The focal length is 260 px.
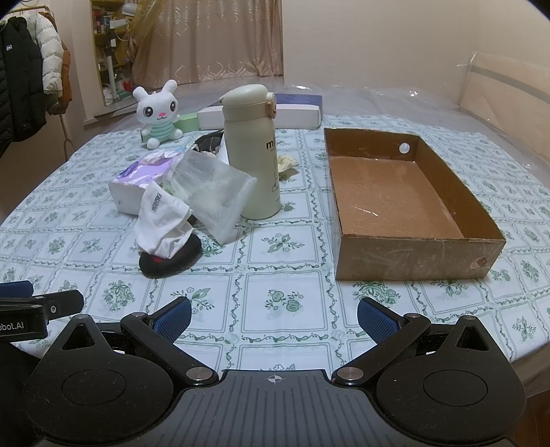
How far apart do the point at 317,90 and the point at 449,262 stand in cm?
120.1

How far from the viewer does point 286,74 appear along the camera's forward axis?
4.219 feet

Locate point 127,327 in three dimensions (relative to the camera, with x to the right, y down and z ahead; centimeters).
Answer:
(-5.5, 3.4, 8.1)

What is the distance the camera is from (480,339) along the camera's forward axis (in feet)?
0.214

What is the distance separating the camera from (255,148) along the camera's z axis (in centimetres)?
30.7

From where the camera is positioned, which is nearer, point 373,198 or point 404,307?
point 404,307

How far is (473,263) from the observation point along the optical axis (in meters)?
0.238

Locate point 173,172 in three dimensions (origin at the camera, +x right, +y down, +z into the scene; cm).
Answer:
(-15.3, -9.8, 36.0)

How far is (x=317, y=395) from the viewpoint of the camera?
0.176 ft

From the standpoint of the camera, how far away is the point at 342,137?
48.8 cm

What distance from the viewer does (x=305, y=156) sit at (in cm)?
52.5

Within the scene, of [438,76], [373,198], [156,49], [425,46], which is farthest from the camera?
[156,49]

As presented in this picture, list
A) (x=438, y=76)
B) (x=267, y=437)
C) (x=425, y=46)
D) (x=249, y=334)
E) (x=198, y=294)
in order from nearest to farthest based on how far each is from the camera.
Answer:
(x=267, y=437) → (x=249, y=334) → (x=198, y=294) → (x=425, y=46) → (x=438, y=76)

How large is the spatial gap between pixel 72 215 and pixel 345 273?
0.522 m

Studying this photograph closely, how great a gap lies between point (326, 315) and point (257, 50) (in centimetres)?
219.7

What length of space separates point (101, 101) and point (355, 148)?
205.3 centimetres

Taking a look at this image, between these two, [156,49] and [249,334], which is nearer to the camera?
[249,334]

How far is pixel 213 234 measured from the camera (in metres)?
0.334

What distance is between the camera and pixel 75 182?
0.524 m

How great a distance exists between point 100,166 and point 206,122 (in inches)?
13.44

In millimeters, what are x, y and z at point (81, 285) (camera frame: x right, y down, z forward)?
(-269, 67, 279)

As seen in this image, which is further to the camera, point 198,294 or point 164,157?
point 164,157

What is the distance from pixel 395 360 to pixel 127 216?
45.1 cm
